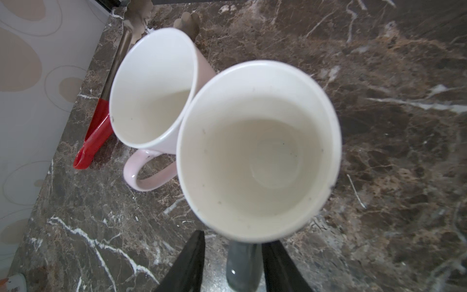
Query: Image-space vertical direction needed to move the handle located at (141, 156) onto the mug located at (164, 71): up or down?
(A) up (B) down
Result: (A) up
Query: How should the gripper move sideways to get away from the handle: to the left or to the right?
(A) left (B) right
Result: (B) right
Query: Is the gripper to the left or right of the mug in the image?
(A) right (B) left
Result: (A) right
